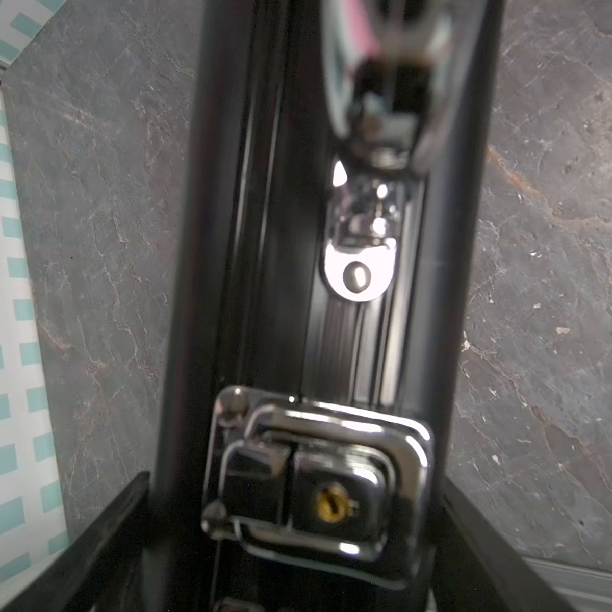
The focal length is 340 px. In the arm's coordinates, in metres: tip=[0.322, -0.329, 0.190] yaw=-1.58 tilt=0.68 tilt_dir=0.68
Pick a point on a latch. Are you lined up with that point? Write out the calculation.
Latch: pixel (315, 477)
Spot straight below the gripper: (290, 490)
Gap right in the picture ≈ 0.019 m
Gap up in the picture ≈ 0.017 m
Picture right, in the arm's axes = (cos(yaw), sin(yaw)) = (cos(-1.58), sin(-1.58)) = (-0.009, -1.000)
Picture up, in the arm's axes = (-sin(yaw), cos(yaw)) = (1.000, -0.009)
Move = gap right · picture right + gap up · picture up = 0.019 · (-0.009, -1.000) + 0.017 · (1.000, -0.009) = (0.017, -0.019) m
Target = tip + move = (0.322, -0.329) + (0.017, -0.019) = (0.339, -0.348) m
Length of the move = √(0.017² + (-0.019)²) = 0.025 m
Lined up (within 0.02 m)? 0.025 ≥ 0.02, so no
